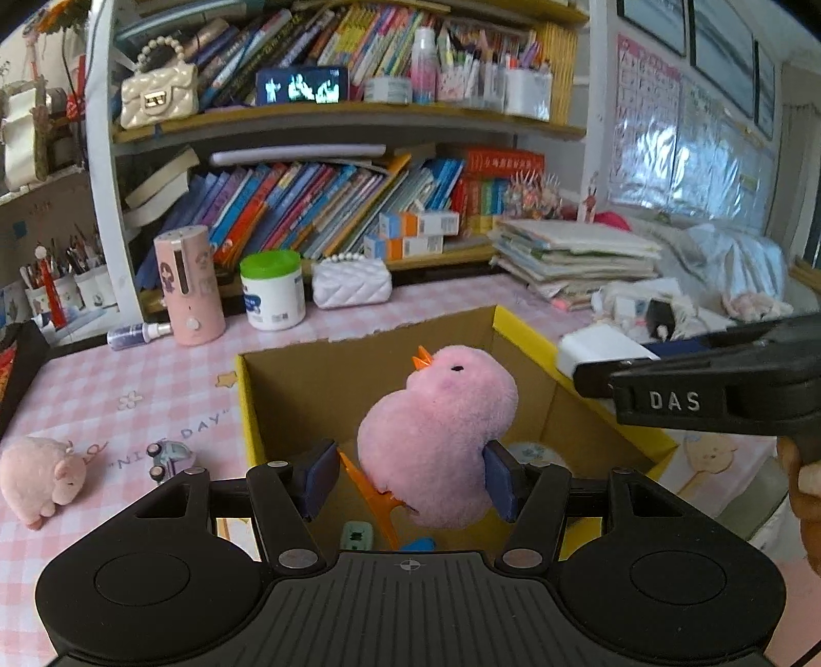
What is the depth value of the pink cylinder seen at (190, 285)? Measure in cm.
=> 46.2 cm
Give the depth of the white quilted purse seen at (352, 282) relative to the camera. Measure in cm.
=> 58.8 cm
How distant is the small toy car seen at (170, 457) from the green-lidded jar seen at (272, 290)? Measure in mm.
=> 293 mm
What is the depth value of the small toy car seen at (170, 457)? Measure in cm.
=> 27.9 cm
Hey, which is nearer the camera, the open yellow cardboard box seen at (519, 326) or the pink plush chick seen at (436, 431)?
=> The pink plush chick
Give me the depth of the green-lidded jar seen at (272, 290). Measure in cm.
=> 51.0 cm
